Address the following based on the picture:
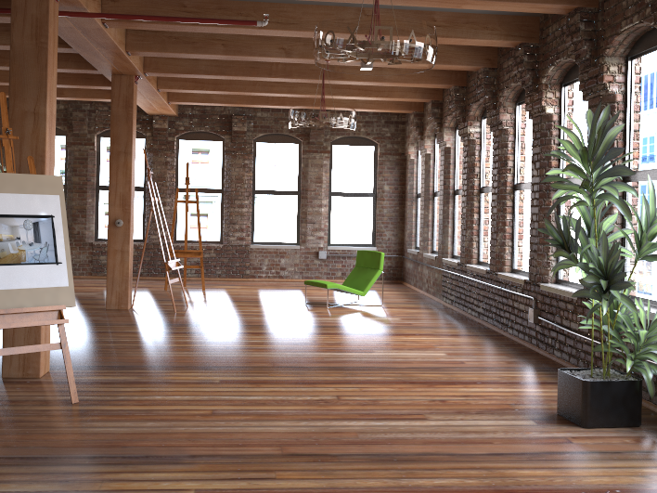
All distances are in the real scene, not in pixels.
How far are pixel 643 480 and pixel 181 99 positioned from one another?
35.8ft

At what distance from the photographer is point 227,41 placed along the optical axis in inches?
370

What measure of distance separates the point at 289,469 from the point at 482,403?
2063 millimetres

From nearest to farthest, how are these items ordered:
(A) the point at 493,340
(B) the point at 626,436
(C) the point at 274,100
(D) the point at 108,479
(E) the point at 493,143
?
1. (D) the point at 108,479
2. (B) the point at 626,436
3. (A) the point at 493,340
4. (E) the point at 493,143
5. (C) the point at 274,100

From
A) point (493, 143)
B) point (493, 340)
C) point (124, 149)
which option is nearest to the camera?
point (493, 340)

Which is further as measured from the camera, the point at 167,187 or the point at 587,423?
the point at 167,187

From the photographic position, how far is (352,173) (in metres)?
16.1

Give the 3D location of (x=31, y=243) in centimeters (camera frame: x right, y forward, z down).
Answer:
(-204, 570, -2)

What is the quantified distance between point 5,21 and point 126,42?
5.15ft

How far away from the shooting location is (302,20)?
801cm

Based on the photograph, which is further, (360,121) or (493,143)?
(360,121)

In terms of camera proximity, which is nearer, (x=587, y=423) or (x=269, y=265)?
(x=587, y=423)

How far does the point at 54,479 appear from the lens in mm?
4137

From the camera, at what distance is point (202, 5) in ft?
26.0

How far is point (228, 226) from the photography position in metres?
15.8

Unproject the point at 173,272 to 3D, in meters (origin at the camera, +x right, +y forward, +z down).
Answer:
(-2.94, 15.70, 0.49)

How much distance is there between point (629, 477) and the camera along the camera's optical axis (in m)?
4.32

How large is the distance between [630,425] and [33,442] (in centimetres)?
368

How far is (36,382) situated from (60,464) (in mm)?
2170

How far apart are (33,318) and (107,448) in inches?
54.0

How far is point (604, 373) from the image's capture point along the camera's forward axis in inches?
215

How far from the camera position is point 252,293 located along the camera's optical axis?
13361 millimetres

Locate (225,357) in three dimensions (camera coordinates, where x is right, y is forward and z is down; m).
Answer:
(-0.94, 7.56, 1.01)
